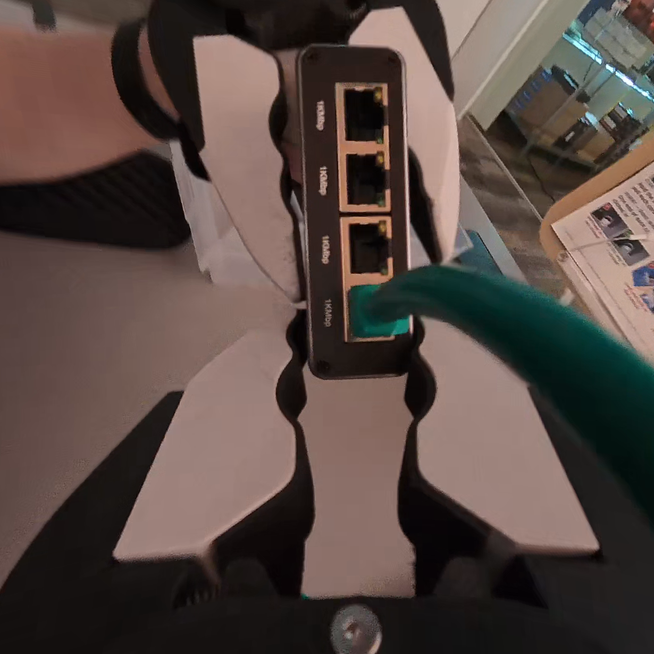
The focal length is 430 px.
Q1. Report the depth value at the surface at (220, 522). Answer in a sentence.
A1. From the viewpoint of this photo, the surface at (220, 522) is 6.7 centimetres away.

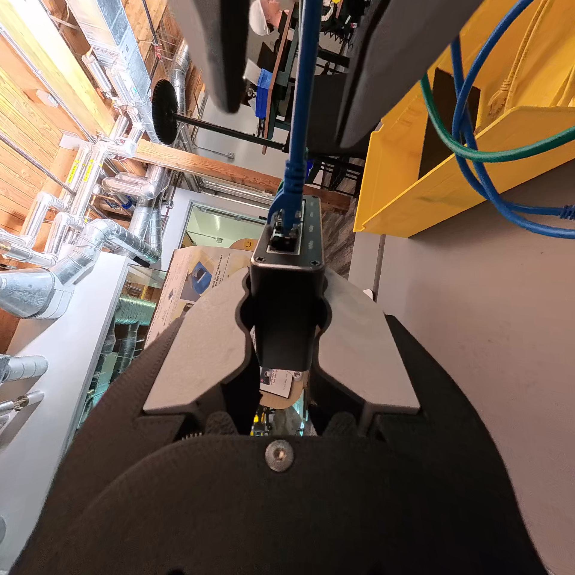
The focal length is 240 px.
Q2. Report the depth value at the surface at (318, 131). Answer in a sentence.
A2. From the viewpoint of this photo, the surface at (318, 131) is 97.9 centimetres away.

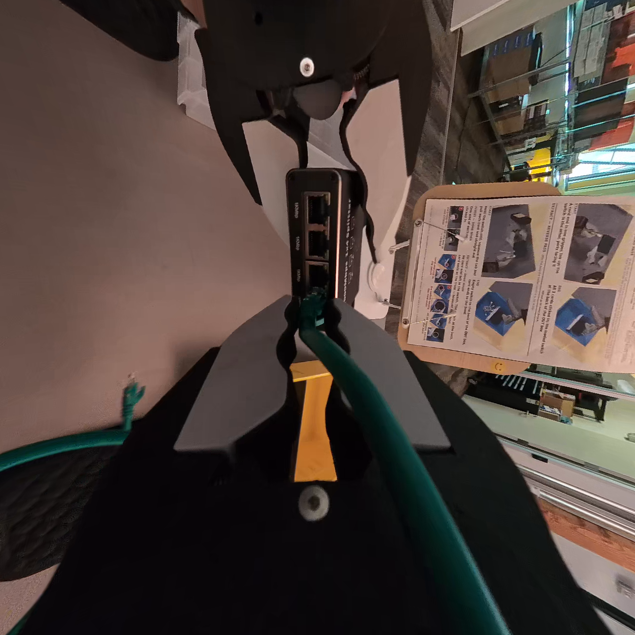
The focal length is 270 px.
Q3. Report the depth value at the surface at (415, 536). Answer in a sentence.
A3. From the viewpoint of this photo, the surface at (415, 536) is 4.6 centimetres away.

